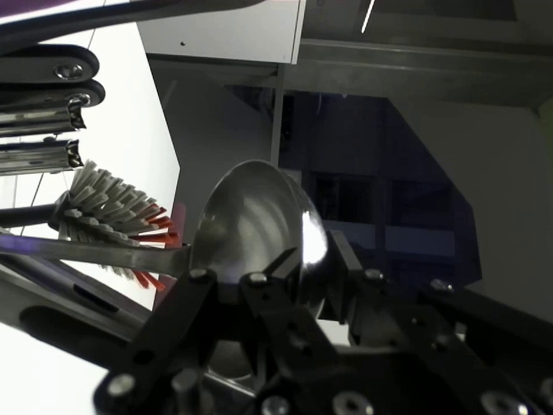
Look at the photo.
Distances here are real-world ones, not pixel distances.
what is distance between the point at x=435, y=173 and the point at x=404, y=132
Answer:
Approx. 0.42 m
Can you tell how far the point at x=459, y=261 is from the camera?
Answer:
Approx. 2.93 m
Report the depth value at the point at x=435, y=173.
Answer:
Approx. 3.15 m
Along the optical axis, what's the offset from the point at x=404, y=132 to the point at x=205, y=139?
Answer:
Approx. -0.96 m
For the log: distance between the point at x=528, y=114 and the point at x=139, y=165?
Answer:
Approx. 2.99 m
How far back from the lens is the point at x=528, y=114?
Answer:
Approx. 2.97 m
